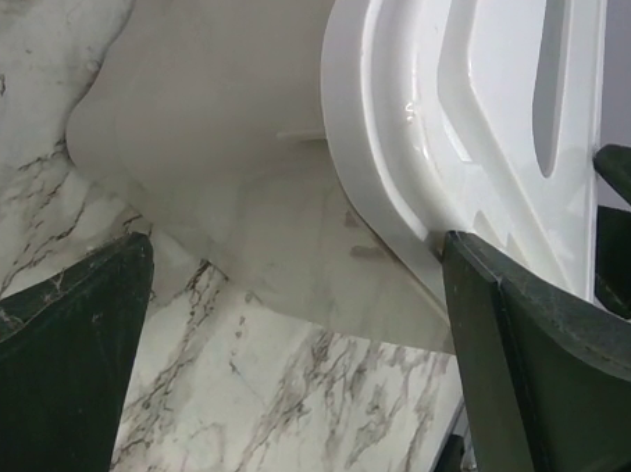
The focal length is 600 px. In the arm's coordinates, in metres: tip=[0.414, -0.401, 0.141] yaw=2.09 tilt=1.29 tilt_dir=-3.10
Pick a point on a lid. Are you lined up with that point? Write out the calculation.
Lid: at (460, 71)
Where the gripper would land, going straight down: (15, 250)
Error right in the image ~ 0.020 m
Error up in the image ~ 0.044 m
Image right, in the arm's axes = (cos(yaw), sin(yaw)) = (cos(2.09), sin(2.09)) = (-0.496, 0.868)
Image up, in the arm's axes = (-sin(yaw), cos(yaw)) = (-0.868, -0.496)
Move = error right * image right + error up * image up = 0.020 * (-0.496, 0.868) + 0.044 * (-0.868, -0.496) = (-0.048, -0.004) m
Target = tip + move = (0.414, -0.401) + (-0.048, -0.004) = (0.366, -0.405) m
Length of the move = sqrt((-0.048)**2 + (-0.004)**2) = 0.048 m
Lined up (within 0.02 m)? 0.048 >= 0.02, so no
